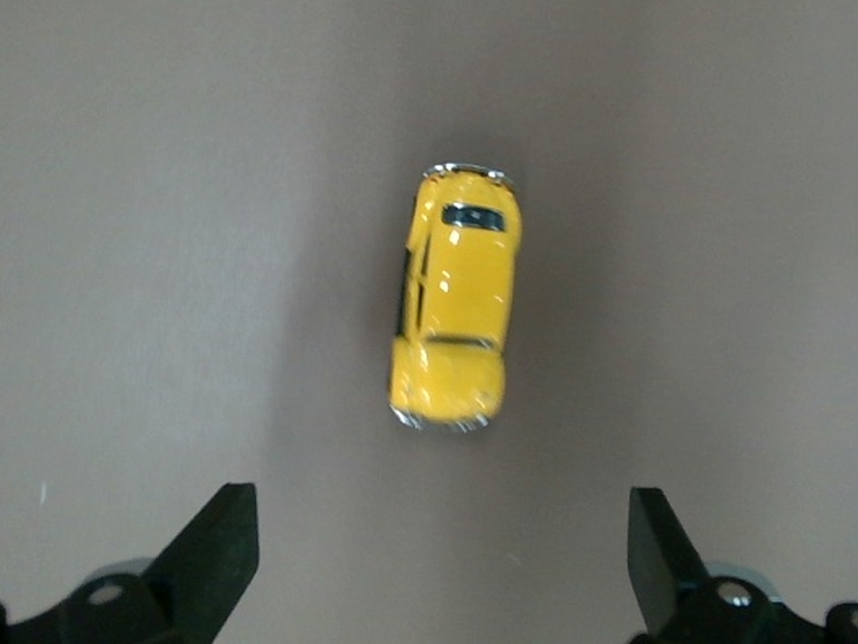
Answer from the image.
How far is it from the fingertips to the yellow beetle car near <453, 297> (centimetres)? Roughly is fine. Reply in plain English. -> Distance from the fingertips to the yellow beetle car near <453, 297>: 9 centimeters.
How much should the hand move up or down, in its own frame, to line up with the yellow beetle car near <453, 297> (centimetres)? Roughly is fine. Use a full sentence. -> Shift 4 centimeters up.
